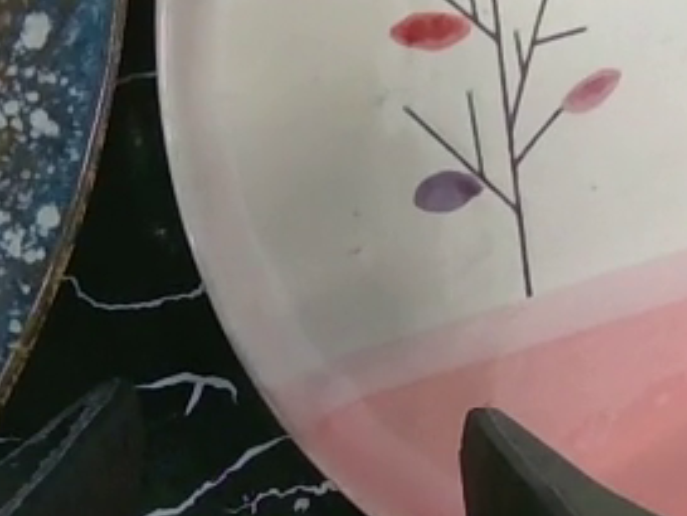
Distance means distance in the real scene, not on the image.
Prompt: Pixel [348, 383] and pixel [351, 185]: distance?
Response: roughly 3.4 centimeters

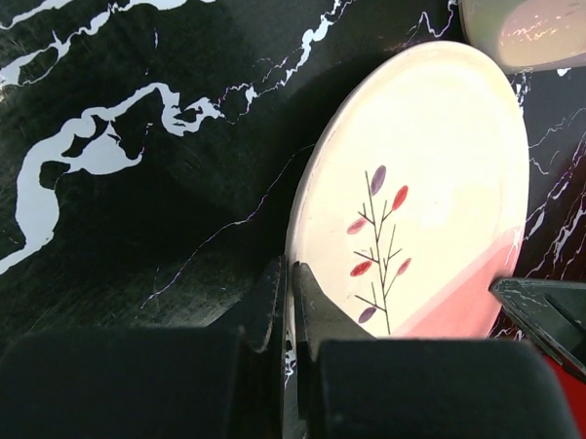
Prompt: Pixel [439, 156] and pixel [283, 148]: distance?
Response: roughly 9.0 centimeters

